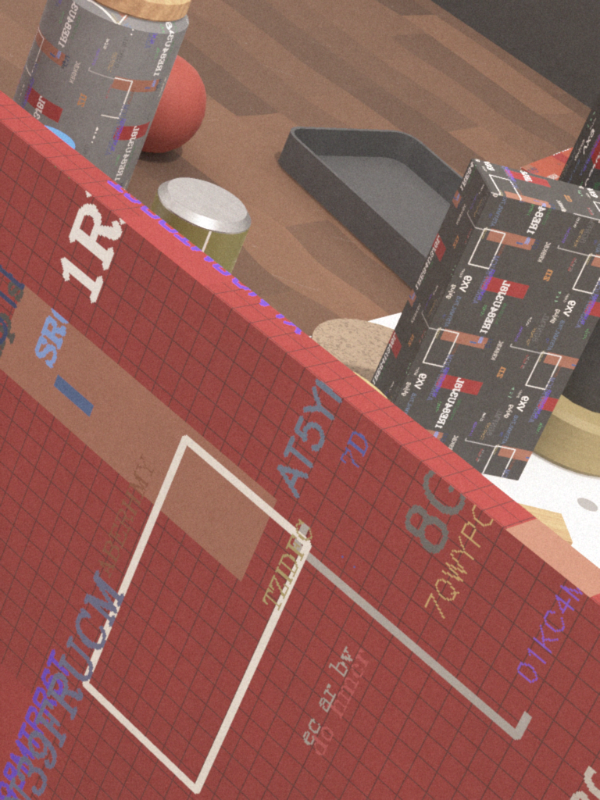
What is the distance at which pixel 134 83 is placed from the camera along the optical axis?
4.763ft

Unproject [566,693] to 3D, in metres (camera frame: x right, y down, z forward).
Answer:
(0.093, 0.102, 0.816)

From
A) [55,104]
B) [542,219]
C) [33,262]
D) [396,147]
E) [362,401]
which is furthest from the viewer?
[396,147]

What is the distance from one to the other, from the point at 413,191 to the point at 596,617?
94.0 cm

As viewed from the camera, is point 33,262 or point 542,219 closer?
point 33,262

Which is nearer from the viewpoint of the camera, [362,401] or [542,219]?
[362,401]

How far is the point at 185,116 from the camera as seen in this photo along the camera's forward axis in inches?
62.17

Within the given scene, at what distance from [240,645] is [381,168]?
865 mm

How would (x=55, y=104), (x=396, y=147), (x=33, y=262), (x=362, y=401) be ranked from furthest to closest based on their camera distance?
(x=396, y=147) > (x=55, y=104) > (x=33, y=262) > (x=362, y=401)

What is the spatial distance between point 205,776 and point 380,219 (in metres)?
0.72

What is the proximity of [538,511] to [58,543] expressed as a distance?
42.3 centimetres

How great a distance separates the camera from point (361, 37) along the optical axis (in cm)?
197.0

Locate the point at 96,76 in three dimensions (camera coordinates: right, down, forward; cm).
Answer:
(-12.5, -19.9, 144.3)

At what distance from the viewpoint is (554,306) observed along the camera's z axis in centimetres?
133.7

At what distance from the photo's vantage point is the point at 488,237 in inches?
51.24

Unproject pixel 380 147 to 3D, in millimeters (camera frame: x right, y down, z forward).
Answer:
(60, -188, 1742)

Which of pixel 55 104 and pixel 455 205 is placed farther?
pixel 55 104

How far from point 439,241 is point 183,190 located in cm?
16.7

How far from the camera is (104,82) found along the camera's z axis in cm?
144.5

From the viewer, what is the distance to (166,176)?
1591 millimetres

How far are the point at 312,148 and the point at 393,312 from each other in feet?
0.68

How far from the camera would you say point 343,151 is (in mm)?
1720

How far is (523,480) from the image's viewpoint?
1.41 meters
